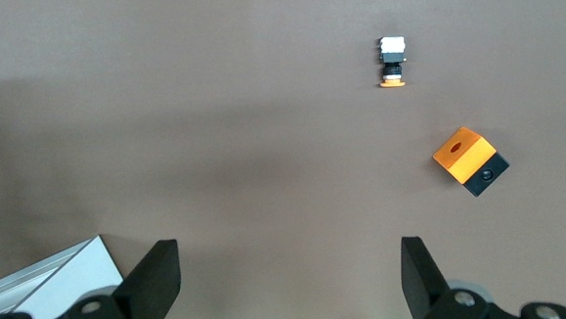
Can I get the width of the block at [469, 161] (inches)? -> 3.5
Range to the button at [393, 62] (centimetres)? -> 58.0
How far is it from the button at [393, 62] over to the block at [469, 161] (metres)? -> 0.186
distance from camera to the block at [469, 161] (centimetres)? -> 55.7
